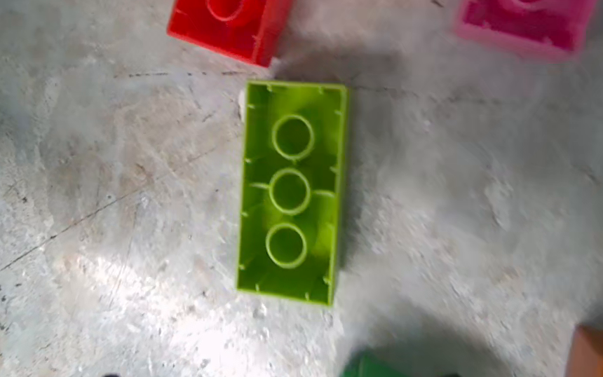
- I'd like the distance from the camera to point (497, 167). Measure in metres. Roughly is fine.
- 0.16 metres
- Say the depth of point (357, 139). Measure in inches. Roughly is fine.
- 7 inches
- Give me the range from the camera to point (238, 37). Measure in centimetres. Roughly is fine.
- 15 centimetres
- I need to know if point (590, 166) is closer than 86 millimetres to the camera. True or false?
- false
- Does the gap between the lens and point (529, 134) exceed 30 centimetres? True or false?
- false
